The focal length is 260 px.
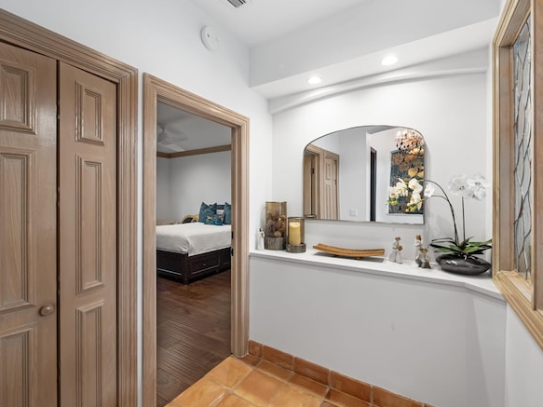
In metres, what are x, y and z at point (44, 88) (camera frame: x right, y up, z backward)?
(-0.97, 0.49, -1.10)

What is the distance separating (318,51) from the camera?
1.96 metres

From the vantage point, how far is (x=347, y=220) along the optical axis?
2211 mm

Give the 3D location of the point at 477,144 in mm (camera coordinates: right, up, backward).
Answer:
(1378, 395, -1742)

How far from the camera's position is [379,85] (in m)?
2.05

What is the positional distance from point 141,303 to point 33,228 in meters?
0.67

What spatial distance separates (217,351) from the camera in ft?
7.79

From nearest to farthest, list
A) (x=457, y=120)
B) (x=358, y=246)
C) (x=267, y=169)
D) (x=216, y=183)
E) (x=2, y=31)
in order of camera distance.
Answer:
(x=2, y=31) < (x=457, y=120) < (x=358, y=246) < (x=267, y=169) < (x=216, y=183)

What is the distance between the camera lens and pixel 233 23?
2.00 meters

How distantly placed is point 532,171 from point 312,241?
5.30 feet

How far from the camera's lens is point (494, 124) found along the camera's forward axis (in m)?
1.46

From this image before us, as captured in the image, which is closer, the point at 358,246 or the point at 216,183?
the point at 358,246

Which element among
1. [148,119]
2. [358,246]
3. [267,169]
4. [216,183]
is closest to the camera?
[148,119]

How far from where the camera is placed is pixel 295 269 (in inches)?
81.5

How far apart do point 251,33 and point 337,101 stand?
91cm

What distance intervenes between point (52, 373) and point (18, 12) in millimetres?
1518

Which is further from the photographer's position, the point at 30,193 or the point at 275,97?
the point at 275,97

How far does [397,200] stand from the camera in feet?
6.56

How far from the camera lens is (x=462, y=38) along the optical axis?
5.25 feet

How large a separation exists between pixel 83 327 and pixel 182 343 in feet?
4.75

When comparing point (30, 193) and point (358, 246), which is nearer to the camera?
point (30, 193)

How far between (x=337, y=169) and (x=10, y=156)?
2.03 m

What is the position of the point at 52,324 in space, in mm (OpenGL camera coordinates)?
(-961, -530, -1162)
